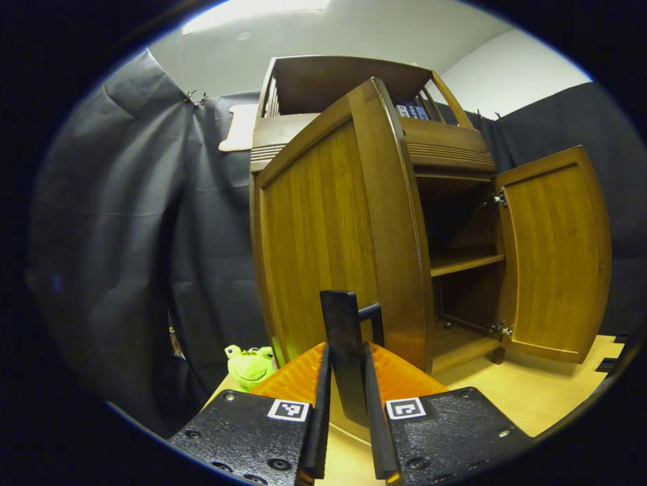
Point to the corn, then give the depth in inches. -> Not in this picture
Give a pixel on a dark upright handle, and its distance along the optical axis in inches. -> (341,337), 4.3 inches
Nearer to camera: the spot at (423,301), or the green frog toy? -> The spot at (423,301)
